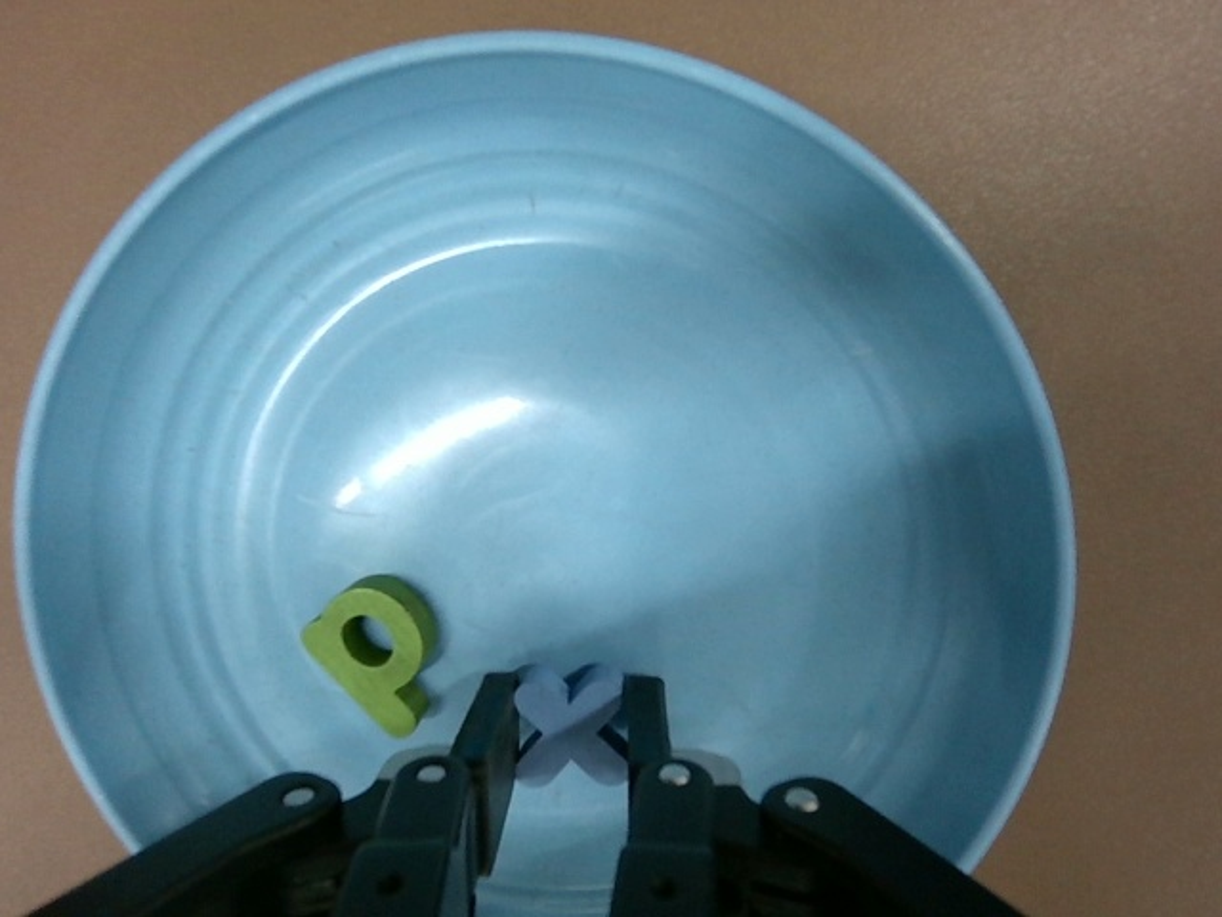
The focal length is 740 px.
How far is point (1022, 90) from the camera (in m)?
0.14
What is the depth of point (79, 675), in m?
0.15
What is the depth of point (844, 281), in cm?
13.8
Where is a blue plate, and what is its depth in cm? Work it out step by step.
Position in the image: (573, 287)
Opposite edges: (25, 431), (1062, 460)
Apparent size = √((1062 - 25)² + (460 - 431)²) = 1037 px
True size ≈ 18.9 cm
Depth = focal length · true size / apparent size = 740 · 18.9 / 1037 = 13.5 cm
